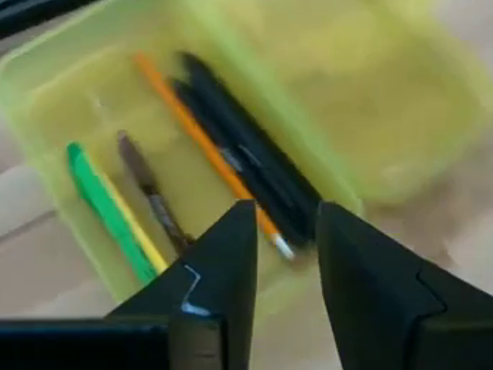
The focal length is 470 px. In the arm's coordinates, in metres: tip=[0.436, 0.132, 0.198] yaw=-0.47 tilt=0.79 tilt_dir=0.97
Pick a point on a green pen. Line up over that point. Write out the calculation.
Green pen: at (89, 185)
Where the gripper would land: (223, 302)
Gap right in the image ≈ -0.085 m
Gap up in the image ≈ 0.067 m
Image right, in the arm's axes = (cos(yaw), sin(yaw)) = (cos(-0.47), sin(-0.47)) = (0.892, -0.453)
Image up, in the arm's axes = (-sin(yaw), cos(yaw)) = (0.453, 0.892)
Move = gap right × image right + gap up × image up = -0.085 × (0.892, -0.453) + 0.067 × (0.453, 0.892) = (-0.045, 0.098) m
New position = tip + move = (0.436, 0.132) + (-0.045, 0.098) = (0.391, 0.230) m
Distance to move = √((-0.045)² + 0.098²) = 0.108 m
Already lined up (within 0.02 m)? 0.108 ≥ 0.02, so no
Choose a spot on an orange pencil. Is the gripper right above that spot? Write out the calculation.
Orange pencil: at (157, 79)
Where the gripper would land: (223, 302)
Gap right in the image ≈ -0.050 m
Gap up in the image ≈ 0.144 m
Image right, in the arm's axes = (cos(yaw), sin(yaw)) = (cos(-0.47), sin(-0.47)) = (0.892, -0.453)
Image up, in the arm's axes = (-sin(yaw), cos(yaw)) = (0.453, 0.892)
Move = gap right × image right + gap up × image up = -0.050 × (0.892, -0.453) + 0.144 × (0.453, 0.892) = (0.021, 0.151) m
New position = tip + move = (0.436, 0.132) + (0.021, 0.151) = (0.457, 0.283) m
Distance to move = √(0.021² + 0.151²) = 0.152 m
Lined up (within 0.02 m)? 0.152 ≥ 0.02, so no
